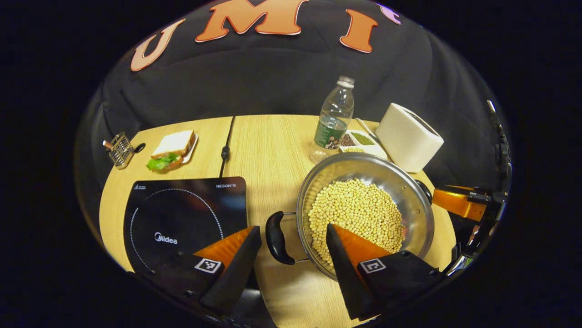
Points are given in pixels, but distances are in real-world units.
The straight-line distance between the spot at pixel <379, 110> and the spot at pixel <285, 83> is 48.1cm.
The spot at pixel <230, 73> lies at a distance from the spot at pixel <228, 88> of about 6.5cm.
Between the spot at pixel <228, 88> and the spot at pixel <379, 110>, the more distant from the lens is the spot at pixel <379, 110>.
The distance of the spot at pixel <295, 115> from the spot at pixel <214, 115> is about 30.5cm.
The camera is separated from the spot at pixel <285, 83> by 41.8cm.
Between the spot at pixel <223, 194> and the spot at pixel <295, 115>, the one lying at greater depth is the spot at pixel <295, 115>.
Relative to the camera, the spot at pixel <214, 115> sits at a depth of 45.7cm.
